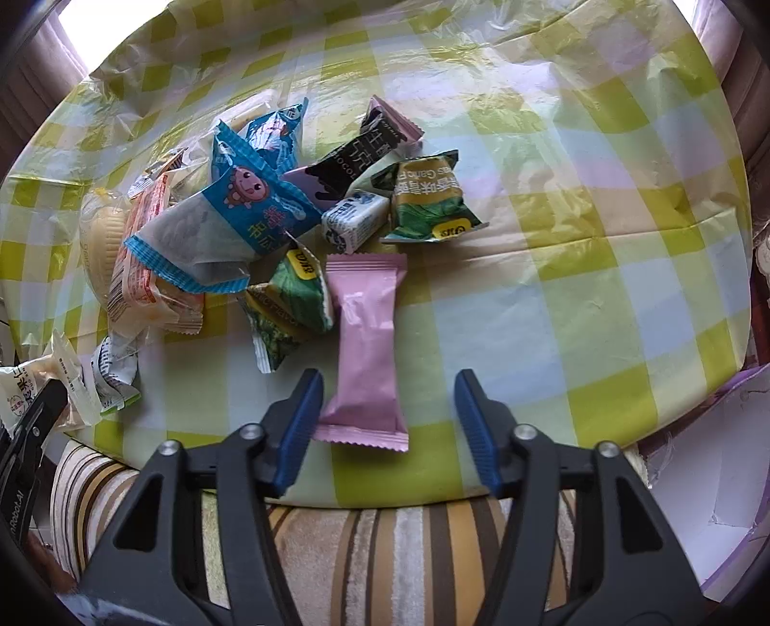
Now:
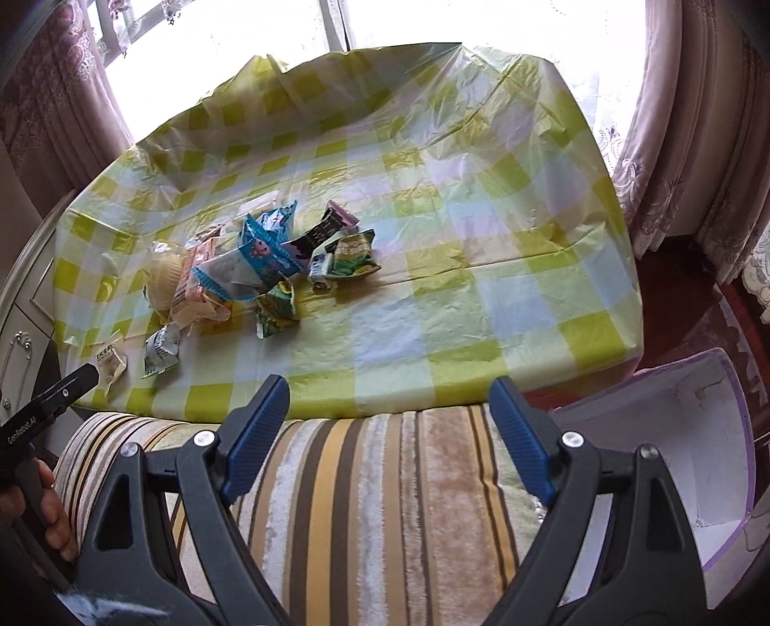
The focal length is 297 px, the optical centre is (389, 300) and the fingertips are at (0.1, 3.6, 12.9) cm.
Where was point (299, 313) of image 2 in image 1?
[335, 315]
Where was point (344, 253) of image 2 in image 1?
[414, 192]
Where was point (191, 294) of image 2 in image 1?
[131, 289]
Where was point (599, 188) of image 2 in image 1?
[735, 167]
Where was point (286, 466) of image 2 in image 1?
out of view
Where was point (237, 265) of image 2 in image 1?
[202, 226]
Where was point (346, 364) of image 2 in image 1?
[438, 413]
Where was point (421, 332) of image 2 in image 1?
[558, 350]
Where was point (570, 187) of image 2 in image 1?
[700, 149]
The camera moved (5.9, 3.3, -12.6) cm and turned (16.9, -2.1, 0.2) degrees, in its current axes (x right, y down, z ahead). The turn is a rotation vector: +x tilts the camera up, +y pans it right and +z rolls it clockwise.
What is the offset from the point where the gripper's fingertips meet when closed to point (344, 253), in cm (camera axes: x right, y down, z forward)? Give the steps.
In image 1: (414, 192)
Lens distortion: small
Without the rotation = (414, 192) rotated by (-16.9, 2.1, -0.2) degrees = (423, 284)
Disparity in x = 423 - 344 = 79 px
Pixels from centre = 423 - 389 = 34 px
Depth = (focal length * move right - pixels from centre * move ahead) / disparity = (297 * 5.9 - 34 * (-12.6)) / 79 = (1752.3 - (-428.4)) / 79 = 2180.7 / 79 = 27.6 cm
Right of the camera = (x - centre x) * depth / focal length = (344 - 389) * 27.6 / 297 = -4.2 cm
Down from the camera = (y - centre y) * depth / focal length = (253 - 300) * 27.6 / 297 = -4.4 cm
Offset = (right, down, depth) - fingertips = (-4.2, -4.4, 27.6) - (0.1, 3.6, 12.9) = (-4.3, -8.0, 14.7) cm
Is that point where the fingertips would close? no
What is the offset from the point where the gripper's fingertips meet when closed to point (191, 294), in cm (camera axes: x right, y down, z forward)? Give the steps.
In image 1: (131, 289)
Lens distortion: large, but it has little effect on this depth
Without the rotation = (131, 289) rotated by (-16.9, 2.1, -0.2) degrees = (142, 378)
Disparity in y = 378 - 294 = 84 px
Pixels from centre = 378 - 300 = 78 px
Depth = (focal length * move down - pixels from centre * move ahead) / disparity = (297 * 3.3 - 78 * (-12.6)) / 84 = (980.1 - (-982.8)) / 84 = 1962.9 / 84 = 23.4 cm
Right of the camera ≈ -18.6 cm
Down from the camera ≈ -0.5 cm
Offset = (right, down, depth) - fingertips = (-18.6, -0.5, 23.4) - (0.1, 3.6, 12.9) = (-18.7, -4.1, 10.5) cm
Is that point where the fingertips would close? no
